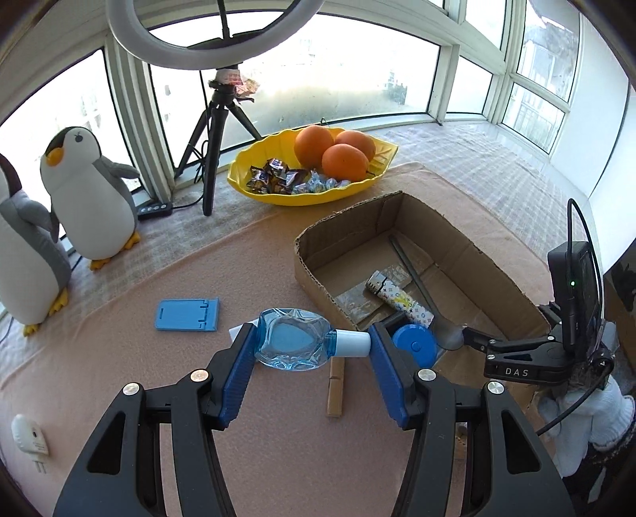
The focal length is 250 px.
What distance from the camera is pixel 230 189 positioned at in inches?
14.98

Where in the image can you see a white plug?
(29, 439)

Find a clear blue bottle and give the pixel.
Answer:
(294, 343)

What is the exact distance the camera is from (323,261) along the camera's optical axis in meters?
0.272

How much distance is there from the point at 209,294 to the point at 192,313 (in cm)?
3.1

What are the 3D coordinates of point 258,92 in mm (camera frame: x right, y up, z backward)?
(-105, 329, -374)

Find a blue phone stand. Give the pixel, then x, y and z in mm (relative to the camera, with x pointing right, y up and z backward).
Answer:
[187,314], at (-134, -53, -232)

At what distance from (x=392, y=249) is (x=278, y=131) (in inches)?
14.05

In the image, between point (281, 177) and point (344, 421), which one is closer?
point (344, 421)

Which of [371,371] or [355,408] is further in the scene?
[371,371]

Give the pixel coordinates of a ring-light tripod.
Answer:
(217, 131)

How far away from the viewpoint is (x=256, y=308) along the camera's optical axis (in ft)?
0.806

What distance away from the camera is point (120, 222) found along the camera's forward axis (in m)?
0.262

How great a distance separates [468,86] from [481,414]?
1290 millimetres

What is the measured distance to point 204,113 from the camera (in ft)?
0.923

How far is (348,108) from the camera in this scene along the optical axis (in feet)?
1.711

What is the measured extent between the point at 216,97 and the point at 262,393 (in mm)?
361

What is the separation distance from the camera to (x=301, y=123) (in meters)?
0.482

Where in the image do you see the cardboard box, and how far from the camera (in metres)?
[489,265], 0.216 metres

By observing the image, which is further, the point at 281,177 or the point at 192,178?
the point at 192,178

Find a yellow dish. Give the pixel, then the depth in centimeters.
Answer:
(291, 199), 28.8 centimeters

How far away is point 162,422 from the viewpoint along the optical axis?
0.059 m

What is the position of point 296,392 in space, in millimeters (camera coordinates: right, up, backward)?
(-15, -112, -194)
